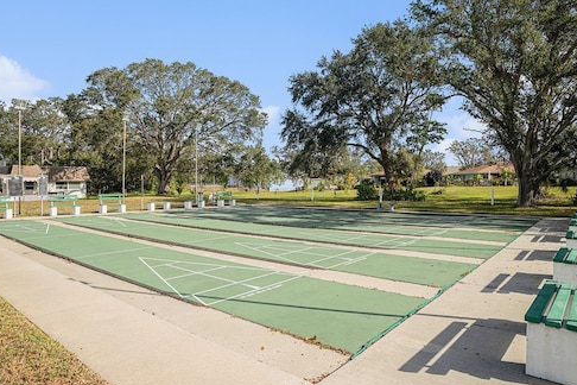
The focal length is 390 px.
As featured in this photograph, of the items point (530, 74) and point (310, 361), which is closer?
point (310, 361)

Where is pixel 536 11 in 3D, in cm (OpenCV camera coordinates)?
(1260, -922, 1972)

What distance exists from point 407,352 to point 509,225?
15304mm

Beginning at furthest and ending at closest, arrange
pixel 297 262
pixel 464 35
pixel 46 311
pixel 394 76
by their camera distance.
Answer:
pixel 394 76, pixel 464 35, pixel 297 262, pixel 46 311

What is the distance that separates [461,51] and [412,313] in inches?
840

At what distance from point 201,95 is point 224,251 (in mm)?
40650

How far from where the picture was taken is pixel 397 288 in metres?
7.18

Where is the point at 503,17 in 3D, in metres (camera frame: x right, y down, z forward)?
(11.37, -9.24, 20.44)

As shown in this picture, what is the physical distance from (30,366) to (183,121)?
44.3 metres

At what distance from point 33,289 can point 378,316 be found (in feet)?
20.7

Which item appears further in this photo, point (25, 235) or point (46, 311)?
point (25, 235)

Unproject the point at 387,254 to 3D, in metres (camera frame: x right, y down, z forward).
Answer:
(2.63, 1.65, 10.40)

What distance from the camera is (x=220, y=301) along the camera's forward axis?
6524 millimetres

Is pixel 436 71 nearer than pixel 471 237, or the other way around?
pixel 471 237

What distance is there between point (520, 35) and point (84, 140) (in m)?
43.6

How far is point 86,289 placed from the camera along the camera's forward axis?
24.0 ft

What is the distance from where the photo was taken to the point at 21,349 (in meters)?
4.41

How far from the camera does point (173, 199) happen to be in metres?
39.7

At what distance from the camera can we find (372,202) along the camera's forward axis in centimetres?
3482

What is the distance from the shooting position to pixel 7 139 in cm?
5686

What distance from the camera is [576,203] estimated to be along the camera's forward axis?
86.4 feet

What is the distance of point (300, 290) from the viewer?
715 centimetres

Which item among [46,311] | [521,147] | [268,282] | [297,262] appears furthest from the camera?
[521,147]
